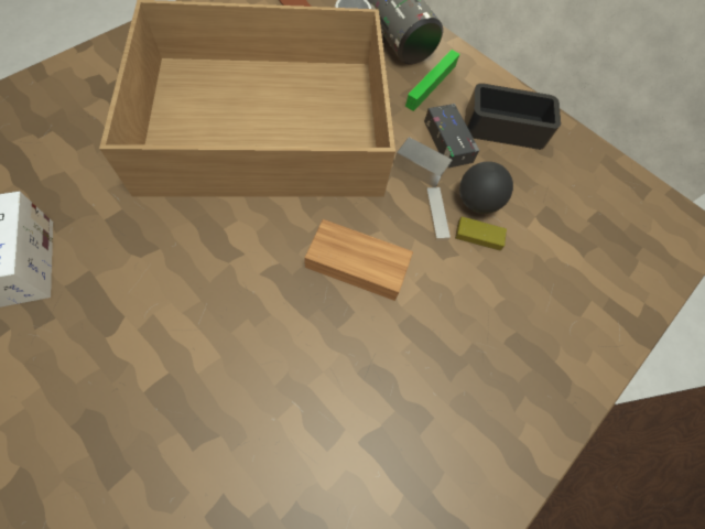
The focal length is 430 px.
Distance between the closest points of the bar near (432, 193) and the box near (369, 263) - 0.04 m
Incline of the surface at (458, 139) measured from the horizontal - 0°
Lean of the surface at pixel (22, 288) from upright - 0°
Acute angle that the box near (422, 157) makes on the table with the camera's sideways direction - 32°
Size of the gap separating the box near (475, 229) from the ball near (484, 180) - 0.01 m
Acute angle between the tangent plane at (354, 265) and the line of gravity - 90°
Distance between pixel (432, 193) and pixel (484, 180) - 0.06 m
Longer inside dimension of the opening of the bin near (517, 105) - 0.09 m
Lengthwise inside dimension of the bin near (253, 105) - 0.27 m
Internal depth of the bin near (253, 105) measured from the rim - 0.07 m
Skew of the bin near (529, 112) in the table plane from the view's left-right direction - 9°
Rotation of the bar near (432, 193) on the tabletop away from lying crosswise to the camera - 85°
